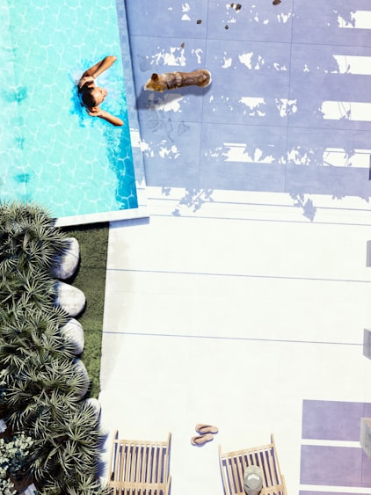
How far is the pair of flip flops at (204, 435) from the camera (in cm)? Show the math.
Endpoints: (191, 444), (218, 428)
Physical span ≈ 37.4 cm
Apparent span = √((218 − 191)² + (444 − 428)²) = 31 px
Focal length ≈ 490 px
Distance = focal length × physical span ÷ apparent span = 490 × 37.4 ÷ 31 = 591.2 cm
